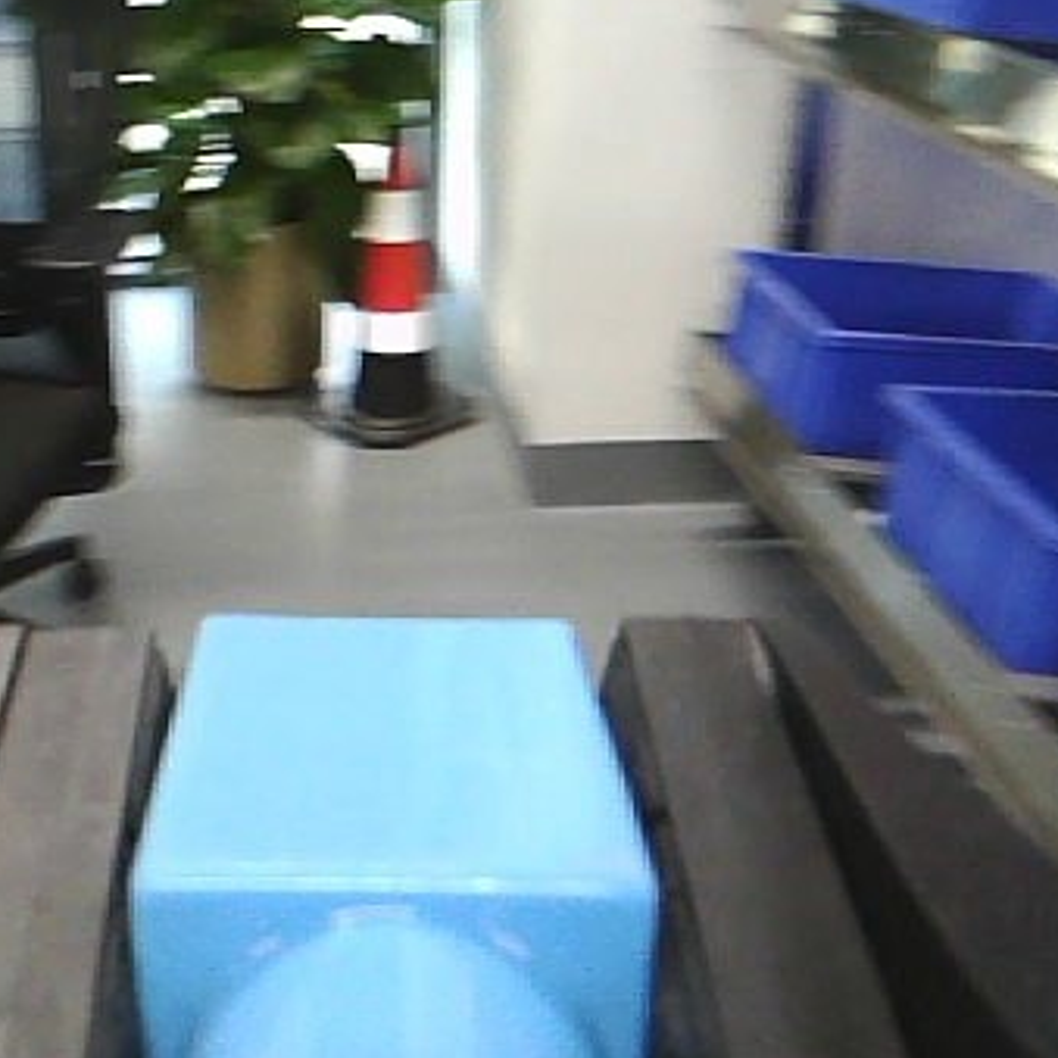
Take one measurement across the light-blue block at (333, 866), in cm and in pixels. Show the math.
True size ≈ 2.9 cm
Opposite edges: (135, 866), (650, 866)
Size in pixels = 650 − 135 = 515 px
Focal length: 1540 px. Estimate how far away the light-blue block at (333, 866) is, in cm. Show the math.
Distance from the camera = focal length × true size ÷ size in pixels = 1540 × 2.9 ÷ 515 = 8.7 cm
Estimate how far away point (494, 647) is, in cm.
10.8
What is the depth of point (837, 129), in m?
2.11
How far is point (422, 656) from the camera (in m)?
0.11
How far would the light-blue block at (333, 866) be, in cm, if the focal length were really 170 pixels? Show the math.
Distance from the camera = focal length × true size ÷ size in pixels = 170 × 2.9 ÷ 515 = 1.0 cm
